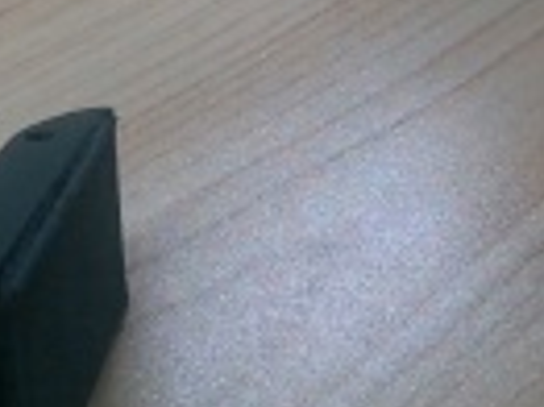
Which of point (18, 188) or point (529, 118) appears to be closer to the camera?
point (18, 188)

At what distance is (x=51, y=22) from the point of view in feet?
0.42

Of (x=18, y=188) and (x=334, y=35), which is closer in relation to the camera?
(x=18, y=188)

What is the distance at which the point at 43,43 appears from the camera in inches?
4.99

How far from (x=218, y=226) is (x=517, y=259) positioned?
0.04 meters

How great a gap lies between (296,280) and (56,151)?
3.6cm

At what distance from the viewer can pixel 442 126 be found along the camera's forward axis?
119 mm

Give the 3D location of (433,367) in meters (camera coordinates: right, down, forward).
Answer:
(0.018, 0.018, 0.103)

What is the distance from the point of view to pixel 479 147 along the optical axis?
118 mm

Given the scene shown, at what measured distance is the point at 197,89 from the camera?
0.12 meters

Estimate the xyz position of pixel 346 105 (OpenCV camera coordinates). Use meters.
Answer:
(0.010, -0.013, 0.121)

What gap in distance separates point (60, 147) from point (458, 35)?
0.218ft

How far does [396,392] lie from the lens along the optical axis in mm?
101

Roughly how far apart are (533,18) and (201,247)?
0.196ft

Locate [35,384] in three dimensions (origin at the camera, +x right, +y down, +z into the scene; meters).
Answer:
(-0.018, 0.014, 0.071)

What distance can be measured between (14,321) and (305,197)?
54 mm

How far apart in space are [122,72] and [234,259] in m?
0.03

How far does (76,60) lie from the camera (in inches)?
4.92

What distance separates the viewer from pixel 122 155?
0.384 feet

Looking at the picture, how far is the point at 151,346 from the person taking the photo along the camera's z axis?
4.10 inches
